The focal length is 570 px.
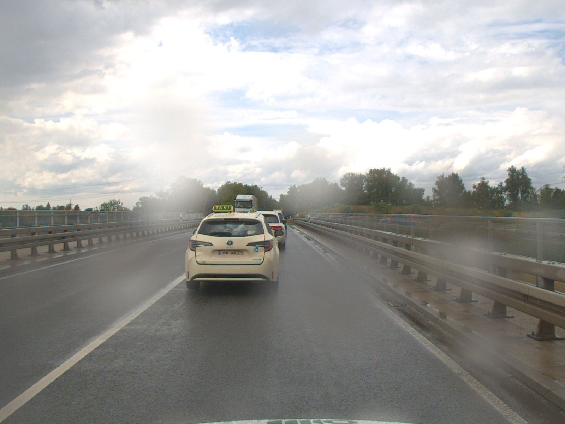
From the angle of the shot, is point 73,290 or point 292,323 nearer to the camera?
point 292,323

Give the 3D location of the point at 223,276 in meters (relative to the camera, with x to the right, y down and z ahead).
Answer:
(-1.02, 1.06, 9.86)

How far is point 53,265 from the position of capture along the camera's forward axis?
49.1 feet

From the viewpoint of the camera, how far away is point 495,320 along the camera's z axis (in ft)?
24.5

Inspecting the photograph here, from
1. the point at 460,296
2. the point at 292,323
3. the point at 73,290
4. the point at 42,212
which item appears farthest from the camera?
the point at 42,212

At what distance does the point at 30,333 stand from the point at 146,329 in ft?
4.55

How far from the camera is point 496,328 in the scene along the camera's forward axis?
6.94 meters

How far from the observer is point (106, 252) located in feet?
64.7

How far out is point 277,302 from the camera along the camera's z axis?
10010mm

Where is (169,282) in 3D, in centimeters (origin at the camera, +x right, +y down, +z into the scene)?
(-240, 142, 1208)

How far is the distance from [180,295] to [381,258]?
7.29 meters

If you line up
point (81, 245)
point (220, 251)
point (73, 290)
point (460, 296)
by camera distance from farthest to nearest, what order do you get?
point (81, 245) > point (73, 290) > point (220, 251) > point (460, 296)

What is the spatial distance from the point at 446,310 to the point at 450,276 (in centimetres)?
88

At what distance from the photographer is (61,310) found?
8.57 metres

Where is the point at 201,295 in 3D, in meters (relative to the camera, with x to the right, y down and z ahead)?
(-1.44, 1.41, 10.14)

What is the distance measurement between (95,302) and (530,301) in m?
6.58

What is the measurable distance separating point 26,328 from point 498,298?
19.7 ft

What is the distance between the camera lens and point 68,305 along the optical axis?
30.1ft

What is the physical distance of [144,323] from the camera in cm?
772

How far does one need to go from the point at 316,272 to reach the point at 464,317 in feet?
21.6

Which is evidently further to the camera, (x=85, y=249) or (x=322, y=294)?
(x=85, y=249)

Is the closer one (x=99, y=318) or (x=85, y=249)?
(x=99, y=318)

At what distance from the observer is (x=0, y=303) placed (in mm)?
9242
